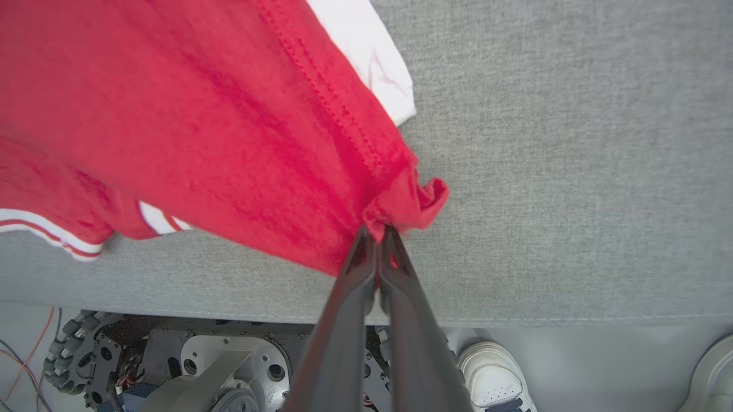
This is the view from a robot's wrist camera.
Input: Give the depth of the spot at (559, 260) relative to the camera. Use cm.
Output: About 11.9 cm
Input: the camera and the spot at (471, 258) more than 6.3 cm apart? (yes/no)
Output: Yes
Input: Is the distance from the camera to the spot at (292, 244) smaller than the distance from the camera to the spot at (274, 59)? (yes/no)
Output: No
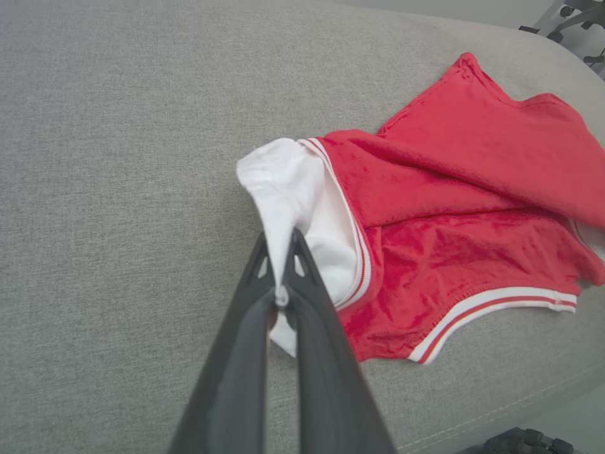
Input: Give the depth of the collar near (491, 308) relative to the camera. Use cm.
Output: About 22.8 cm
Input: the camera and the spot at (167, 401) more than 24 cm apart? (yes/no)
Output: No
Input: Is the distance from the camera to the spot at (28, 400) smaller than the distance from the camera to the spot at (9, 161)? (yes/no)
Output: Yes
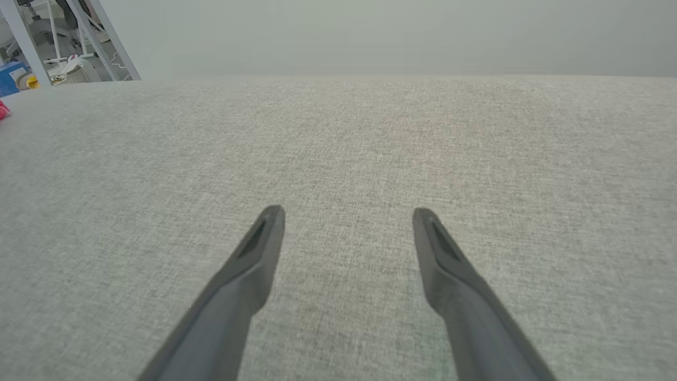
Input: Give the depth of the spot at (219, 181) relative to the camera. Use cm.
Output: About 16.6 cm
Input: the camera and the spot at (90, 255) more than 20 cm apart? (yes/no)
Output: No
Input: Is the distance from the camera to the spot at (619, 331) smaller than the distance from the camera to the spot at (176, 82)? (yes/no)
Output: Yes
